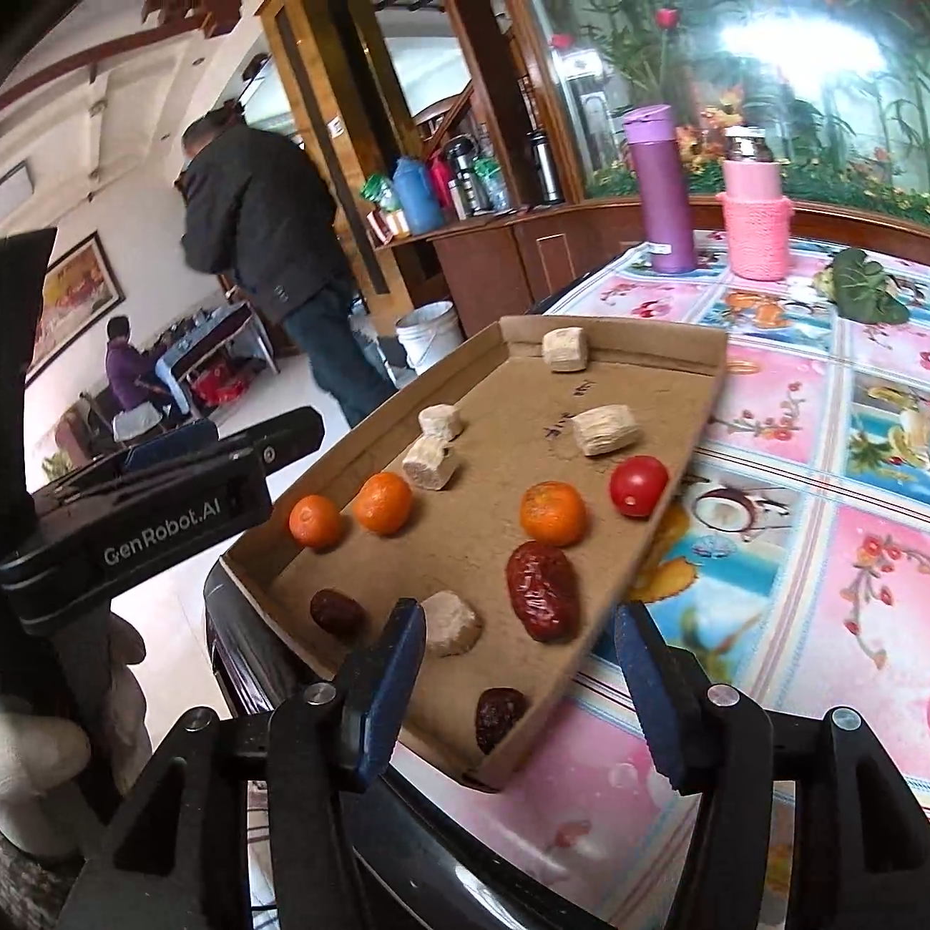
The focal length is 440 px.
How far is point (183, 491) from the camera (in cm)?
8.5
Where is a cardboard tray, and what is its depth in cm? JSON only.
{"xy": [665, 369], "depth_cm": 30.9}
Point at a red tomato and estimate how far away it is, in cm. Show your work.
Position in the image: (637, 482)
Endpoints: (621, 513), (651, 456)
Span in the image = √((651 - 621)² + (513 - 456)²) = 64 px
Physical span ≈ 3.1 cm
Depth = focal length × physical span / span in the image = 440 × 3.1 / 64 = 21.3 cm
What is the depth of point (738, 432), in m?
0.247
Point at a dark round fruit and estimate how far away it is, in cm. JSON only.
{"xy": [335, 612], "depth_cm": 19.6}
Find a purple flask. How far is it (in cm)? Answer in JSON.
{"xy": [649, 127], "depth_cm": 35.5}
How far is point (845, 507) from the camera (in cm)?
18.3
